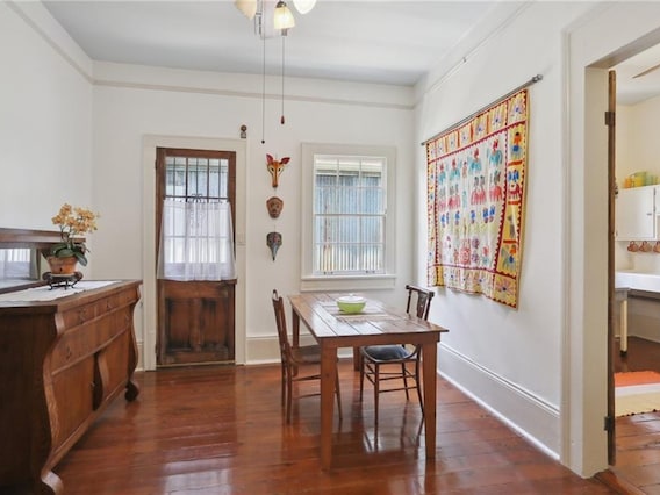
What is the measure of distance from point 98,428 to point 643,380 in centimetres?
452

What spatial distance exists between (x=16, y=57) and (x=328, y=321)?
9.17ft

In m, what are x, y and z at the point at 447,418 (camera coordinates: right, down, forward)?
(0.88, 1.28, 2.80)

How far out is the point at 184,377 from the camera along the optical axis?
3686 millimetres

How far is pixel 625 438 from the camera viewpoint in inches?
96.8

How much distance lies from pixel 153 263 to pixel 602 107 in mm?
3902

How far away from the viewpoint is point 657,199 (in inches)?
168

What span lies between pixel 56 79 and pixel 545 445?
14.9 feet

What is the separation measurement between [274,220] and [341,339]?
7.34 ft

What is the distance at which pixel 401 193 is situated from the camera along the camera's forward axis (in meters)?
4.43

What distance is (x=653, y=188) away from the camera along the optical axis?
4299 mm

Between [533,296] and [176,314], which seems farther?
[176,314]

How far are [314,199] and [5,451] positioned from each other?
3177 millimetres

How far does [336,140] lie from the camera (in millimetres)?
4269

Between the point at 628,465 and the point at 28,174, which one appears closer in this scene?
the point at 628,465

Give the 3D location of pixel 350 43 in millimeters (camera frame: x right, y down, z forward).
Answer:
(186, -1853, 3414)

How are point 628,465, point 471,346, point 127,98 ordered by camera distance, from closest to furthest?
point 628,465 < point 471,346 < point 127,98

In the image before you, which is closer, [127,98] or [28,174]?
[28,174]

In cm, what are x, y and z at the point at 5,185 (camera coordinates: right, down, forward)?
(-212, -41, 246)

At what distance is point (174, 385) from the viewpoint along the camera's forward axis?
348cm

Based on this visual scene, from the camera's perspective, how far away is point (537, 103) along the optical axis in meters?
2.46

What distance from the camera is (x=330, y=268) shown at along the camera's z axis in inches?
170

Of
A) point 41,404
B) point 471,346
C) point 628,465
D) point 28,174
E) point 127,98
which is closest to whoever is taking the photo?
point 41,404
